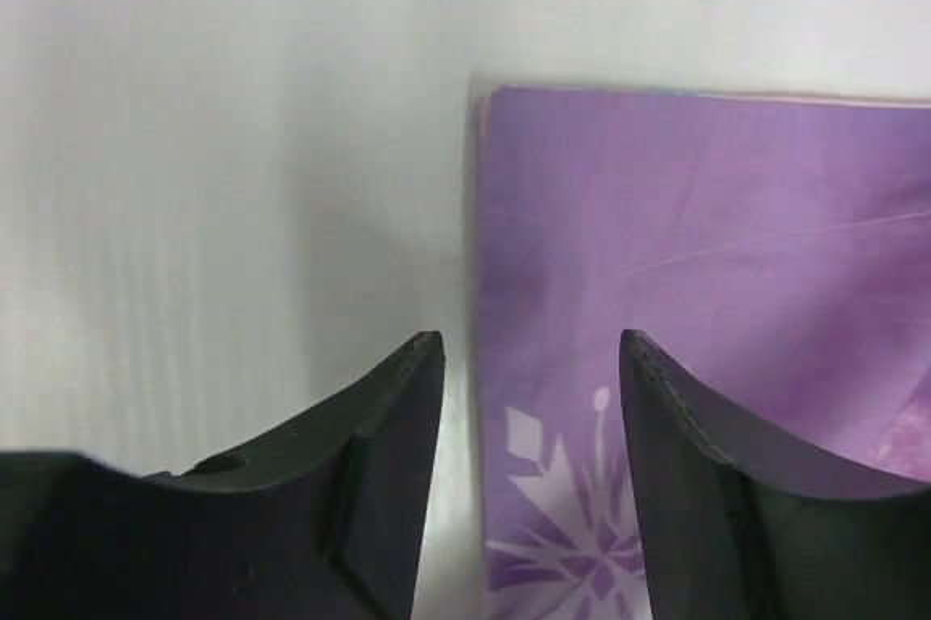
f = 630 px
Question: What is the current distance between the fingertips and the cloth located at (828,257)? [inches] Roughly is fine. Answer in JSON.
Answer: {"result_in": 5}

